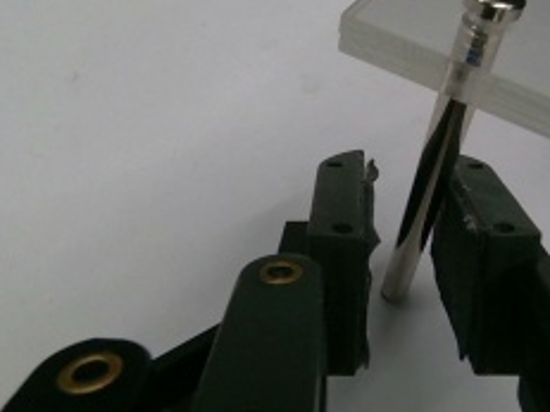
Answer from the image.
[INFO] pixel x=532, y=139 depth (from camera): 13.6cm
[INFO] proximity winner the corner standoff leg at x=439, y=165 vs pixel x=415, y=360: the corner standoff leg at x=439, y=165
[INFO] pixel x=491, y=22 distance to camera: 5.6cm
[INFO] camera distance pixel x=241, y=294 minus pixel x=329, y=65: -8.6cm
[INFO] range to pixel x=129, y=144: 14.0cm
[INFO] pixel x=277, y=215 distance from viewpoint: 12.7cm
